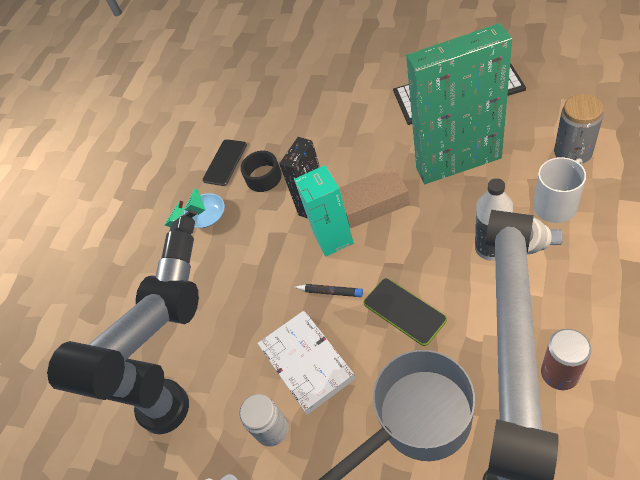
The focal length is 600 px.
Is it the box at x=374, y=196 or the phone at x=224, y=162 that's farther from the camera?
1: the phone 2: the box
1

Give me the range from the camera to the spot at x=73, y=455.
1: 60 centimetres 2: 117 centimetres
2

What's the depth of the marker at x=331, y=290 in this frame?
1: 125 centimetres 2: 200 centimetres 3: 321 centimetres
1

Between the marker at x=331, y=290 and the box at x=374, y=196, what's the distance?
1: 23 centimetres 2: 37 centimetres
1

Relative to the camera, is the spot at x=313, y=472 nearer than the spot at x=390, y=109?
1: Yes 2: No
1

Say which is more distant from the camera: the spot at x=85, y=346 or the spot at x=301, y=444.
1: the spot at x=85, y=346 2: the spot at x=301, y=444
2

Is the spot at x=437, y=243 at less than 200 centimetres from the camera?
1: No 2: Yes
2

